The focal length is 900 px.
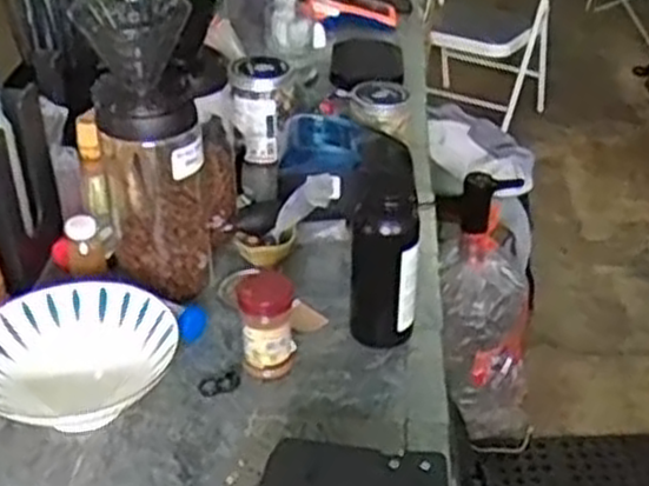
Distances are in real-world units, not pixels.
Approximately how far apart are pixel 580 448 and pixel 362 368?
4.142ft

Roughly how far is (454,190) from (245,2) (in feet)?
1.99

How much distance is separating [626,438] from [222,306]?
1379 millimetres

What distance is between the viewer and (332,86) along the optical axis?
1480mm

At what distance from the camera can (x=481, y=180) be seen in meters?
1.85

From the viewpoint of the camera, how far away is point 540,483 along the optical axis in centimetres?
191.8

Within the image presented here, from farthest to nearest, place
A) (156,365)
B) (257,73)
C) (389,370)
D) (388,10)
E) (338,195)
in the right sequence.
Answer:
(388,10), (257,73), (338,195), (389,370), (156,365)

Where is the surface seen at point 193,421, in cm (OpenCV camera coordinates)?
(-12.5, 17.2, 87.1)

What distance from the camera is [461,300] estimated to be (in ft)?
6.25

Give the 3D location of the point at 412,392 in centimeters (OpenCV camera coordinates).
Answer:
(8.9, 15.1, 90.4)

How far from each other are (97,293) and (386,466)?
1.169 feet

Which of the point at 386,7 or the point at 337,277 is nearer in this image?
the point at 337,277

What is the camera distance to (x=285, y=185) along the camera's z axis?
3.615ft

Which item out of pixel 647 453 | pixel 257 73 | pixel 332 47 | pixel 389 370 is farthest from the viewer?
pixel 647 453

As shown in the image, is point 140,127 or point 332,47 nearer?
point 140,127

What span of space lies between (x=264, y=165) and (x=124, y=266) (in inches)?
11.92

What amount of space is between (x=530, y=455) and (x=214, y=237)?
3.885 ft

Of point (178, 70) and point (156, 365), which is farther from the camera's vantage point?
point (178, 70)

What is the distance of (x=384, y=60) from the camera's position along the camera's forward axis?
1.60 meters

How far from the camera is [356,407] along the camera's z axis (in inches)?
34.85

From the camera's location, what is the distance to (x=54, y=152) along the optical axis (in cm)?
108.0

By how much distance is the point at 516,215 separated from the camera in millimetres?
2063

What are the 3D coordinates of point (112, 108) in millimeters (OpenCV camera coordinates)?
(-206, -130, 911)
